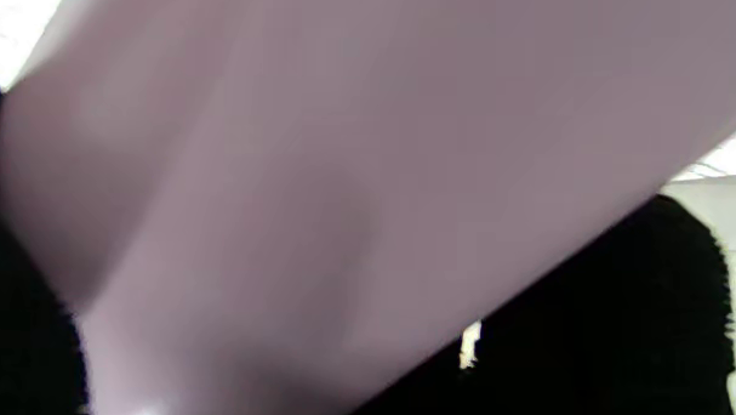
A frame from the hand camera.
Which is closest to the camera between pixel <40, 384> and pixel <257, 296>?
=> Pixel <40, 384>.
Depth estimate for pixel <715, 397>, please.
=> 3.3 inches.
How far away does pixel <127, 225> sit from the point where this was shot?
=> 3.1 inches.
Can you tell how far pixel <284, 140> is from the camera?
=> 3.0 inches.
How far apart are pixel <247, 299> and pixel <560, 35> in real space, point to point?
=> 1.9 inches.
